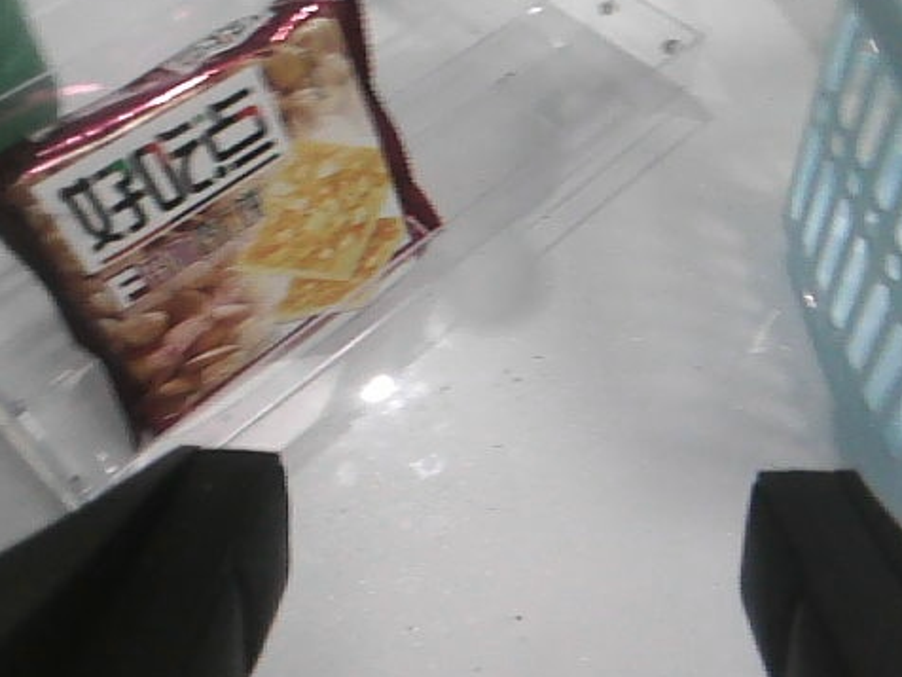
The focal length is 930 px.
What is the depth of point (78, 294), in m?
0.306
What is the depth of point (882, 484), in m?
0.360
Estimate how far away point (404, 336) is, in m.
0.402
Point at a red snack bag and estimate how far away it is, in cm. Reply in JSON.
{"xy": [230, 203], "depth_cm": 32.7}
